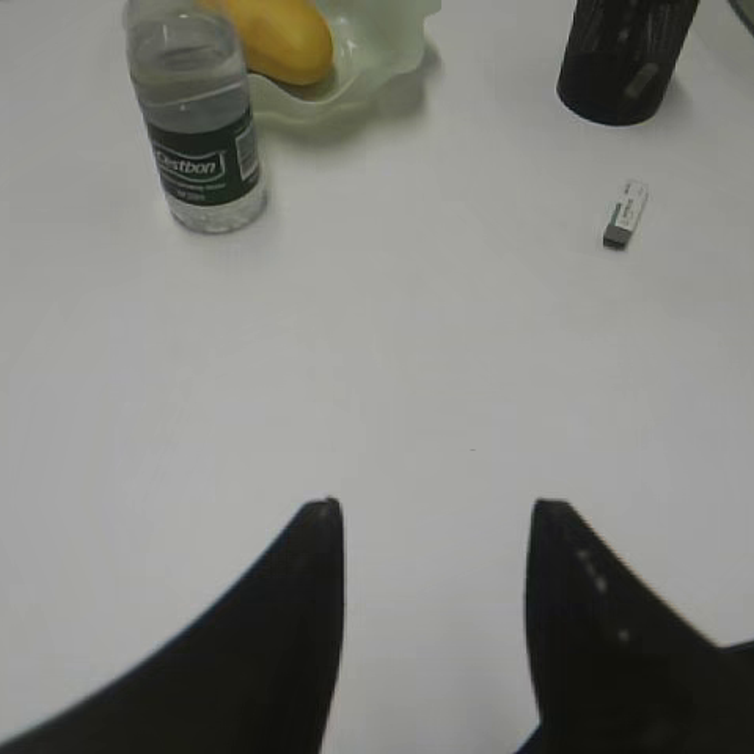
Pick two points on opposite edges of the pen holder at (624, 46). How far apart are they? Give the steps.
Physical size ≈ 7.6 cm
Edge pixels: (569, 43), (673, 67)
Size in the image = √((673 - 569)² + (67 - 43)²) = 107 px
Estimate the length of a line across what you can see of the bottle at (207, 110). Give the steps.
Physical size ≈ 5.6 cm
Edge pixels: (145, 121), (248, 104)
Size in the image = √((248 - 145)² + (121 - 104)²) = 104 px
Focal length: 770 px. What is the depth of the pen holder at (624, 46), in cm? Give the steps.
Depth = focal length × physical size / size in the image = 770 × 7.6 / 107 = 54.7 cm
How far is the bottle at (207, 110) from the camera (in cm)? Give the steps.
Depth = focal length × physical size / size in the image = 770 × 5.6 / 104 = 41.5 cm
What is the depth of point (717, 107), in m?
0.621
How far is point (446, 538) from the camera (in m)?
0.378
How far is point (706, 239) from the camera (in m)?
0.525
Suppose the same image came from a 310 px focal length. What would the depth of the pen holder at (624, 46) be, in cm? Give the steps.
Depth = focal length × physical size / size in the image = 310 × 7.6 / 107 = 22.0 cm
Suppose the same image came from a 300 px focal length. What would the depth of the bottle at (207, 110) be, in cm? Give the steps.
Depth = focal length × physical size / size in the image = 300 × 5.6 / 104 = 16.2 cm
